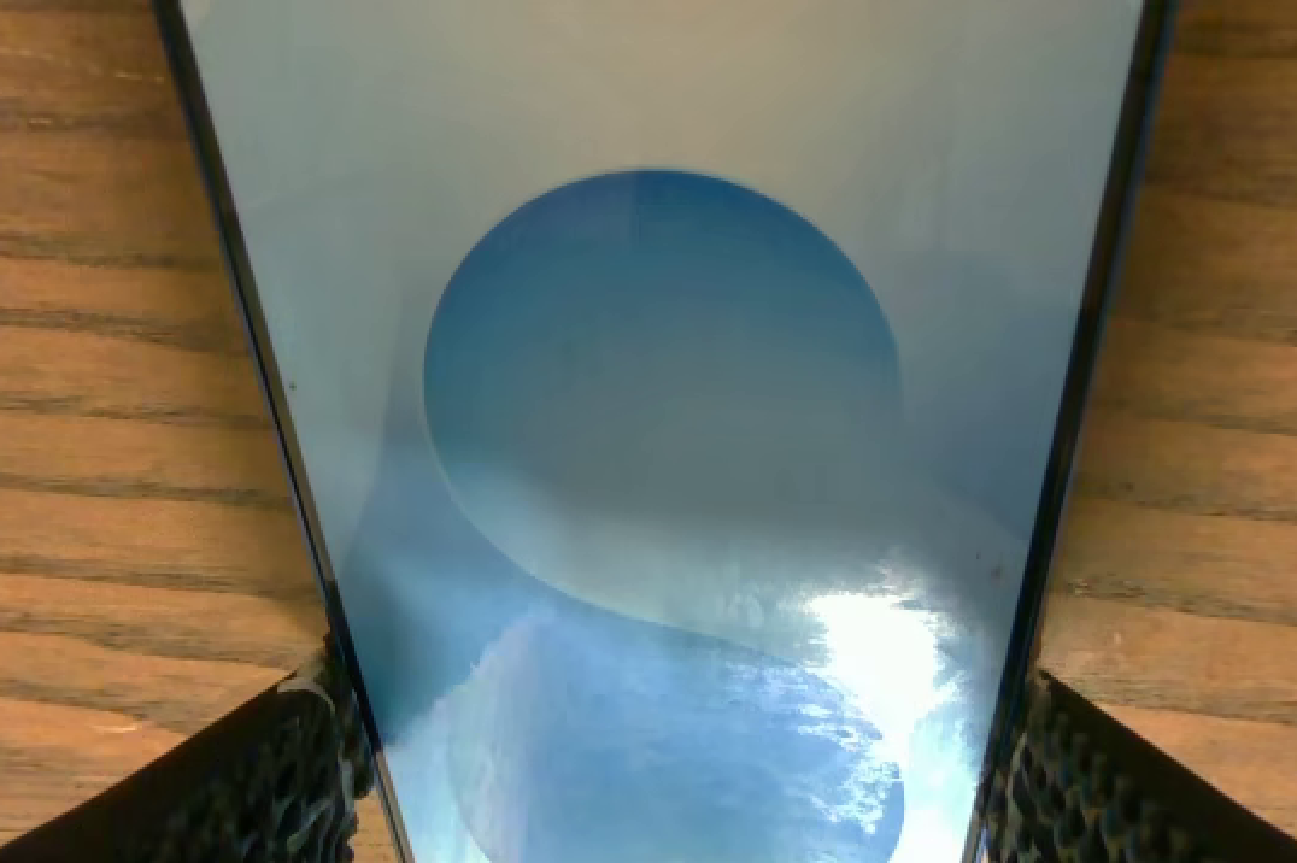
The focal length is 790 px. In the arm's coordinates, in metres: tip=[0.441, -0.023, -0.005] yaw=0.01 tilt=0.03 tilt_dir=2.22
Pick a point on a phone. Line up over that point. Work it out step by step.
Phone: at (673, 249)
Going straight down, the gripper lands at: (681, 712)
Gap right in the image ≈ 0.000 m
Gap up in the image ≈ 0.056 m
Image right, in the arm's axes = (cos(yaw), sin(yaw)) = (cos(0.01), sin(0.01)) = (1.000, 0.010)
Image up, in the arm's axes = (-sin(yaw), cos(yaw)) = (-0.010, 1.000)
Move = gap right * image right + gap up * image up = 0.000 * (1.000, 0.010) + 0.056 * (-0.010, 1.000) = (-0.001, 0.056) m
Goal = tip + move = (0.441, -0.023) + (-0.001, 0.056) = (0.440, 0.033) m
Length of the move = sqrt((-0.001)^2 + 0.056^2) = 0.056 m
Lined up already (within 0.02 m)? 0.056 >= 0.02, so no
